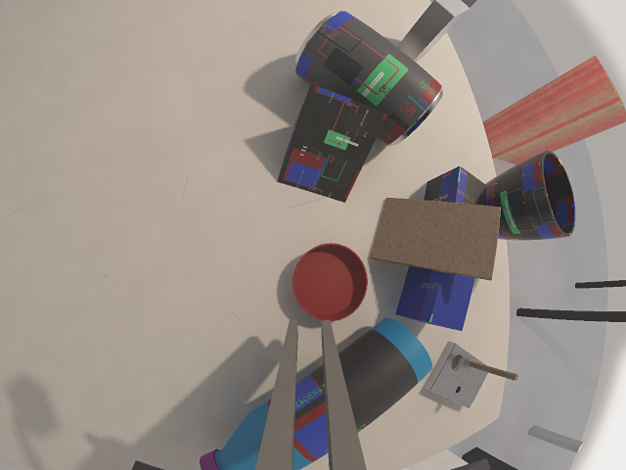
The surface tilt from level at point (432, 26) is 90 deg.
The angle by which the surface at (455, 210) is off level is 51 deg.
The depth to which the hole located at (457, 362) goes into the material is 0.7 centimeters.
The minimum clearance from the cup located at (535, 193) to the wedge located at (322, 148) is 12.4 centimeters.
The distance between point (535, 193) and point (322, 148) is 17.2 centimeters.
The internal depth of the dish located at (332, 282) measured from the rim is 1.1 centimeters.
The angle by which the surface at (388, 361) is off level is 33 deg.
